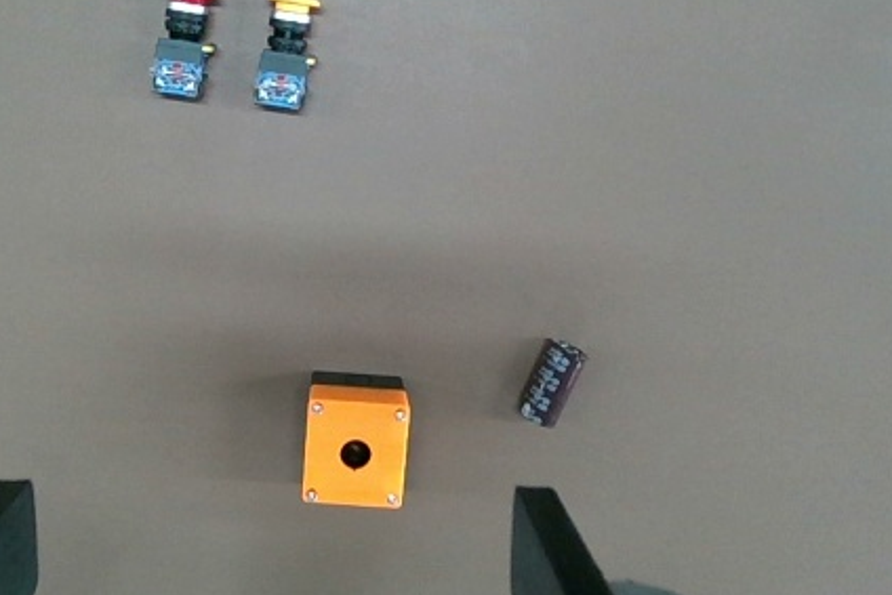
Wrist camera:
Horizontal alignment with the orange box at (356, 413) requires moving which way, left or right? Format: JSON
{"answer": "right"}
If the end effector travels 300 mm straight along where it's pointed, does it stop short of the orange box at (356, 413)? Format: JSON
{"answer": true}
